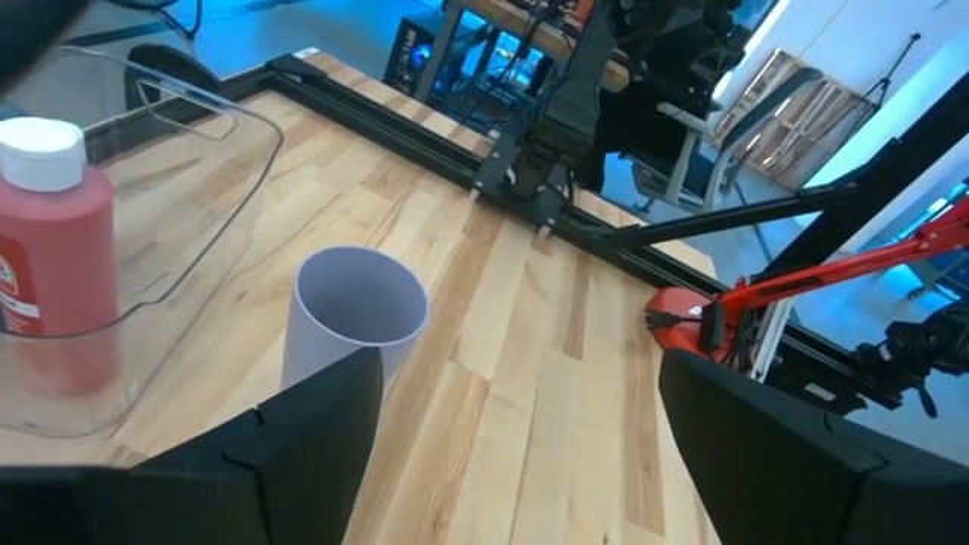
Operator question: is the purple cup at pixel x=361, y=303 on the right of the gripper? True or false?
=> False
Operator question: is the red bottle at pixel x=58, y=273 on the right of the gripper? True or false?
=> False
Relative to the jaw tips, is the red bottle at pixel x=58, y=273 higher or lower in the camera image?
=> Higher
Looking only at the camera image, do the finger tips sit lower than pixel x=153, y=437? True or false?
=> False
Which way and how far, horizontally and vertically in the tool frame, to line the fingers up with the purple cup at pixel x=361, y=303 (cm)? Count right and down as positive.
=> -9.3, 7.0
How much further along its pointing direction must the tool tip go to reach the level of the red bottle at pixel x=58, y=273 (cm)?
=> 12.0
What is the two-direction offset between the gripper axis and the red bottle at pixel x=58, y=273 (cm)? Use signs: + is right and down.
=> -21.5, 2.2
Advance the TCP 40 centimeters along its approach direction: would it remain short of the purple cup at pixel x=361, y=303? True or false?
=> False
